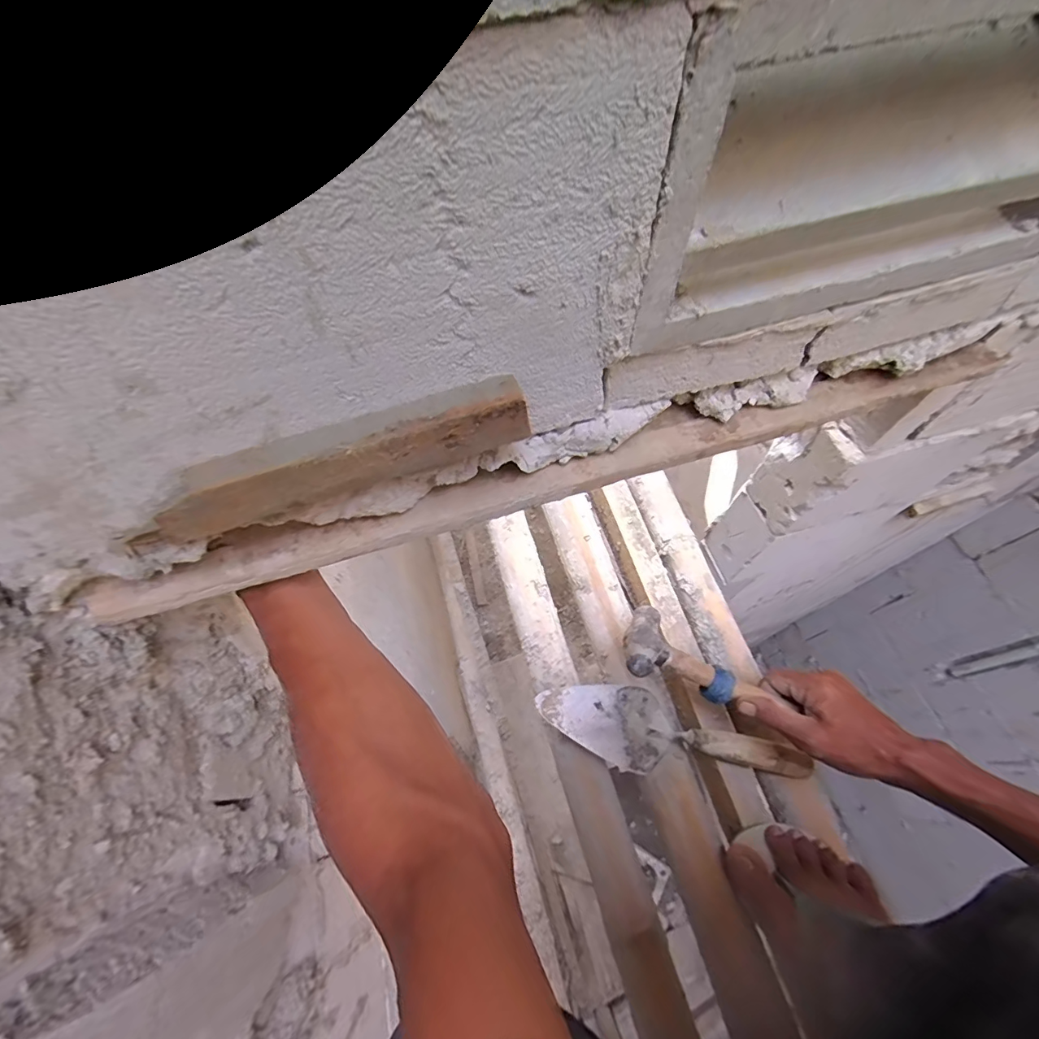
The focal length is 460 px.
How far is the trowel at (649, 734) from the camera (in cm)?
51.5
